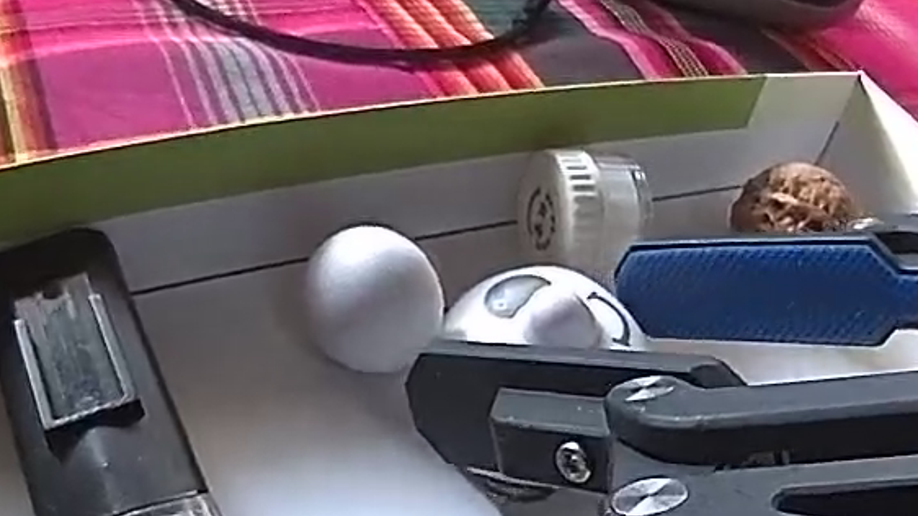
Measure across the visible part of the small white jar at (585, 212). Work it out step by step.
Physical span ~ 2.6 cm
Edges: (519, 200), (646, 224)
Span in pixels = sqrt((646 - 519)**2 + (224 - 200)**2) = 129 px
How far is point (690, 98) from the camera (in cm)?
20.4
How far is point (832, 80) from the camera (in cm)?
21.8
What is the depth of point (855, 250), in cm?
14.4
